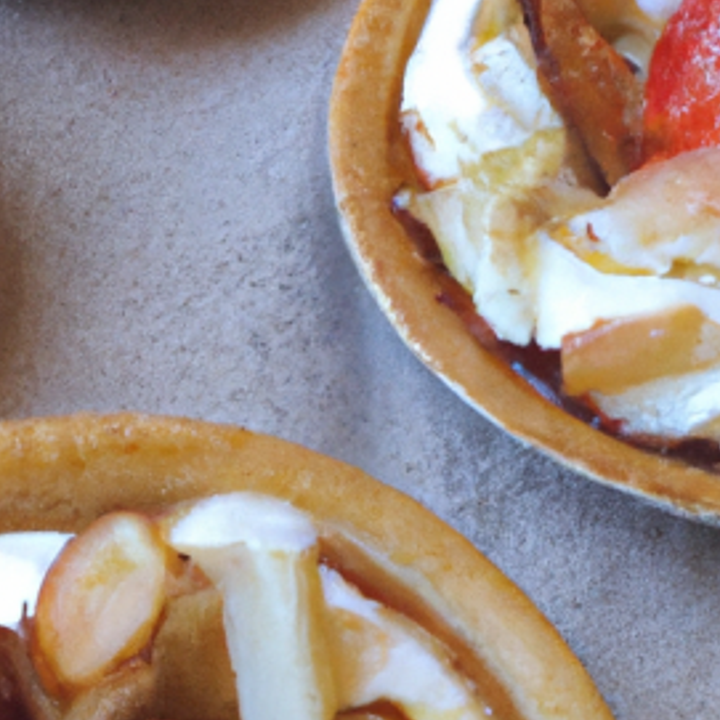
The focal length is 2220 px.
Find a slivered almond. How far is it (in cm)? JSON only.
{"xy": [99, 601], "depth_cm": 16.3}
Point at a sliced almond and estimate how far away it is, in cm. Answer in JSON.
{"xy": [269, 623], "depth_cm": 16.0}
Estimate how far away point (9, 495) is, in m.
0.173
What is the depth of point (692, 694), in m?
0.196
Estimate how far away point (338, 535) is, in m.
0.170
